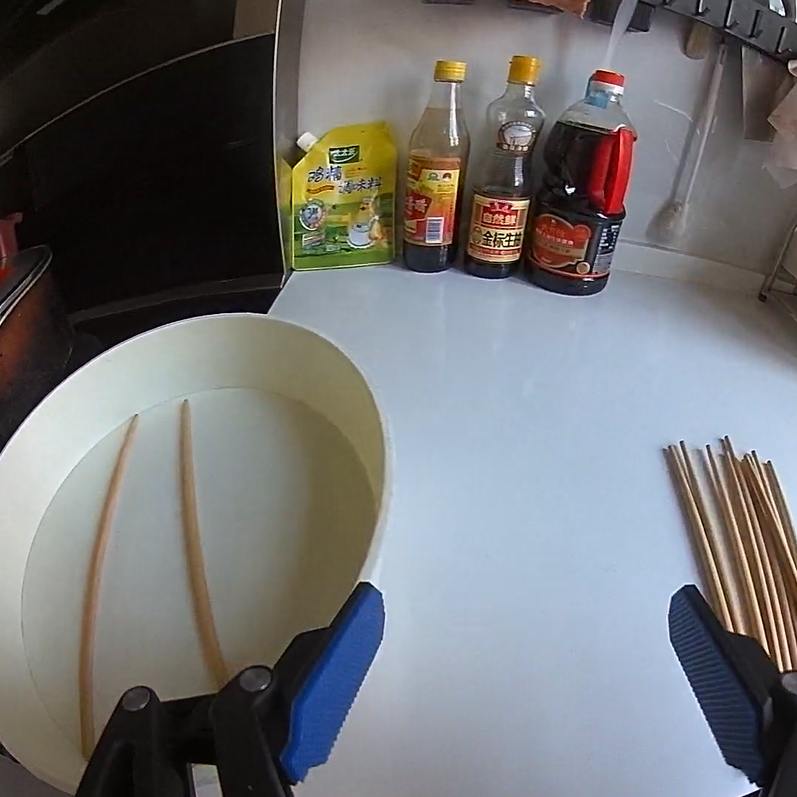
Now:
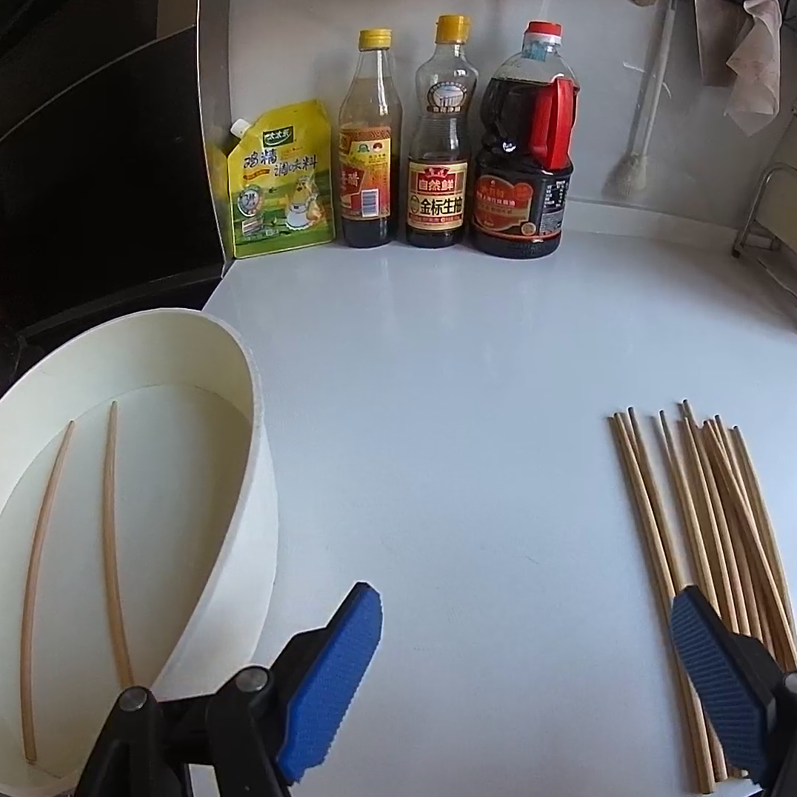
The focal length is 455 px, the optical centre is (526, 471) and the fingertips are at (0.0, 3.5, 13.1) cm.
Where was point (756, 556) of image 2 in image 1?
[791, 577]
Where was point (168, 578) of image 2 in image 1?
[265, 580]
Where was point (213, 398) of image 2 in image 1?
[300, 407]
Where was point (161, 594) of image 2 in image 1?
[258, 596]
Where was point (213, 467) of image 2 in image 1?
[309, 476]
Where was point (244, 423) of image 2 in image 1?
[340, 435]
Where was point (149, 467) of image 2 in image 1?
[234, 468]
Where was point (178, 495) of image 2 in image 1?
[271, 498]
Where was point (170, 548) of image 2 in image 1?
[266, 551]
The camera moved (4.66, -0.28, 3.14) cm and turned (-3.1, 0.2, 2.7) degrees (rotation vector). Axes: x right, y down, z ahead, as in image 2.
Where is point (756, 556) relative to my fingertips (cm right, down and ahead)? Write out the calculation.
Match in image 1: (791, 577)
Lens distortion: too large to triangulate
Depth ≈ 23.9 cm
Right of the camera ≈ 13.5 cm
Down from the camera ≈ 5.0 cm
From the fingertips = (right, down, depth) − fingertips = (13.5, 5.0, 23.9) − (0.0, 3.5, 13.1) = (13.5, 1.5, 10.8) cm
Would the fingertips close on that exact spot? no
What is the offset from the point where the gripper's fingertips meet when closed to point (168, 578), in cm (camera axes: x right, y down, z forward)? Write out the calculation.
Match in image 1: (265, 580)
Lens distortion: too large to triangulate
Depth ≈ 16.8 cm
Right of the camera ≈ -17.7 cm
Down from the camera ≈ 5.3 cm
From the fingertips = (right, down, depth) − fingertips = (-17.7, 5.3, 16.8) − (0.0, 3.5, 13.1) = (-17.7, 1.8, 3.7) cm
Would the fingertips close on that exact spot? no
